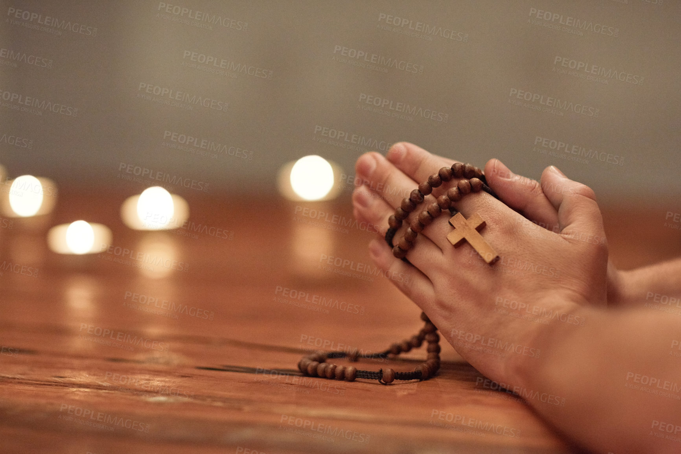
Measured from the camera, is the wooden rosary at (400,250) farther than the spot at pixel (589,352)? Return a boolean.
true
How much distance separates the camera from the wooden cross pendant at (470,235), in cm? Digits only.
42.1
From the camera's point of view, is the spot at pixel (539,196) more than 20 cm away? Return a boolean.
true
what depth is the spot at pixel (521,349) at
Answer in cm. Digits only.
37.2
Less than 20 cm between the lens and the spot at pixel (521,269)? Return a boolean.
false
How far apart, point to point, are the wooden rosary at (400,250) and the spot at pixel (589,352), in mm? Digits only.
166
